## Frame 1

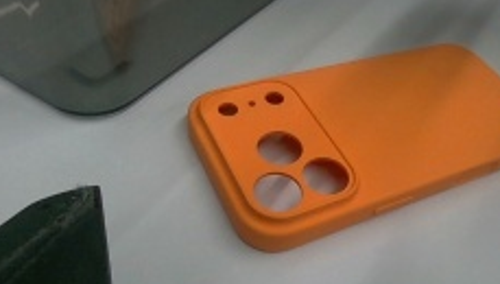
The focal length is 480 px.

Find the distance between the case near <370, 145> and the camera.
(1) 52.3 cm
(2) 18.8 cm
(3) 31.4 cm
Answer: (2)
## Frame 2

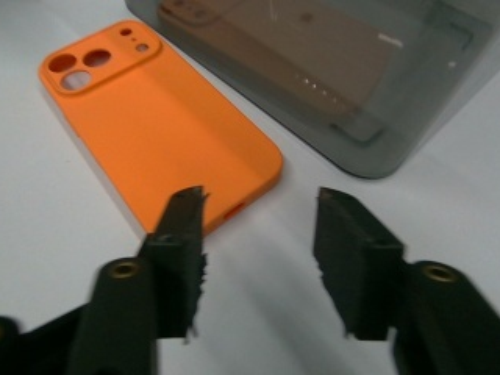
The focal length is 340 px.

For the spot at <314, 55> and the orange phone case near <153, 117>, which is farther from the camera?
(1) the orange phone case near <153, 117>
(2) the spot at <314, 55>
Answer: (2)
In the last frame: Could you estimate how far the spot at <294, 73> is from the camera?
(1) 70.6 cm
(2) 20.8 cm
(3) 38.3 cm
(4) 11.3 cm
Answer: (2)
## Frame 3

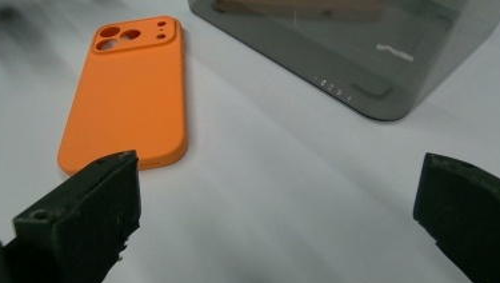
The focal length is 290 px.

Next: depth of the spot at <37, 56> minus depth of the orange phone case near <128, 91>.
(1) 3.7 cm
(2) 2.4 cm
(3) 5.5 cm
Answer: (3)
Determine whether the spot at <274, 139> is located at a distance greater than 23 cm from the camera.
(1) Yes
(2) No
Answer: (2)
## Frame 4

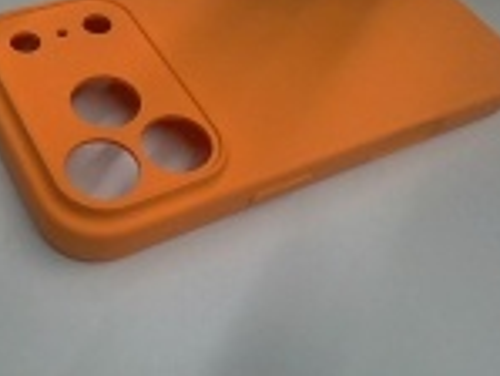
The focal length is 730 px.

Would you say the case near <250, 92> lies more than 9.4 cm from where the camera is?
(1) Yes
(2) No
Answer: (1)
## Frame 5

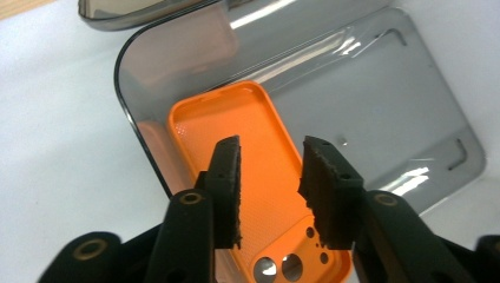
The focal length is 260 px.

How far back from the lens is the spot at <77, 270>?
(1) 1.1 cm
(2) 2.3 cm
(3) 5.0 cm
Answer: (3)
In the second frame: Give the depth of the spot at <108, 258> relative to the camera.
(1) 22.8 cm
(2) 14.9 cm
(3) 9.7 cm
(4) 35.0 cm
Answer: (2)
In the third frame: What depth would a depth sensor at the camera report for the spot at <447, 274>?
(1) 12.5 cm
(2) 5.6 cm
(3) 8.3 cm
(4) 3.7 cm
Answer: (1)
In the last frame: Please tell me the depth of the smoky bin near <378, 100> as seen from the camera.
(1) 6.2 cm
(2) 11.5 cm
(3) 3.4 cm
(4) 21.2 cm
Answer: (4)
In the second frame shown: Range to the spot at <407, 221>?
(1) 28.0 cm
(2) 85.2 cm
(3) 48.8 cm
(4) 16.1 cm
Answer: (4)
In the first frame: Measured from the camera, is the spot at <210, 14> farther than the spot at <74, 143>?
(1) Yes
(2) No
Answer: (1)
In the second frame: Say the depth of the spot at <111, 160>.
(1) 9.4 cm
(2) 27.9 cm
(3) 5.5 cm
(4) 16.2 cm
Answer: (4)
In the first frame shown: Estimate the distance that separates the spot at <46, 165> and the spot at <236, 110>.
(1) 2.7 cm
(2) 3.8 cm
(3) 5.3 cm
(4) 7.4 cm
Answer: (4)
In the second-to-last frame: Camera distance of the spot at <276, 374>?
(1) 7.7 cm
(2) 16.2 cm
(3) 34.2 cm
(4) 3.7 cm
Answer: (2)
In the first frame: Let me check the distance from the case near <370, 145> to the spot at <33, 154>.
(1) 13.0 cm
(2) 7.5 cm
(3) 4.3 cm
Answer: (1)
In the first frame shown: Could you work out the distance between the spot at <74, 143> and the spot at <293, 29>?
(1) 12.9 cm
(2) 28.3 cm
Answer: (1)
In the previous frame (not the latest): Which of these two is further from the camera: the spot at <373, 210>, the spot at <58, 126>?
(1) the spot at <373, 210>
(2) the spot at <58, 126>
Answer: (1)
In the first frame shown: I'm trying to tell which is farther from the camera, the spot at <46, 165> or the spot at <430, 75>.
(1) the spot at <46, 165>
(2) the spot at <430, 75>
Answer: (2)
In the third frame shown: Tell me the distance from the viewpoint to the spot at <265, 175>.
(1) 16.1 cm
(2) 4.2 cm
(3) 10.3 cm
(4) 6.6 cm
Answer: (1)
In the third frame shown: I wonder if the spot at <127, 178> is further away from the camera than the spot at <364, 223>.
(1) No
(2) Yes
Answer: (1)
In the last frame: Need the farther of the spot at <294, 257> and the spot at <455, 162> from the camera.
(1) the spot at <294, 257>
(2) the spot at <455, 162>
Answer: (2)
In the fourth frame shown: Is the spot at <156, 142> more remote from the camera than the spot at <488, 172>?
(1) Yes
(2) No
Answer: (2)
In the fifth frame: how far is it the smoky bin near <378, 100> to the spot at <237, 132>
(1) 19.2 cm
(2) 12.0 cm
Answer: (2)
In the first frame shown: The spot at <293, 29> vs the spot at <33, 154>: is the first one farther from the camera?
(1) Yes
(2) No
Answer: (1)
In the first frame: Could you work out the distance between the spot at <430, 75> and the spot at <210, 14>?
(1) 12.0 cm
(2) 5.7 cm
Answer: (1)
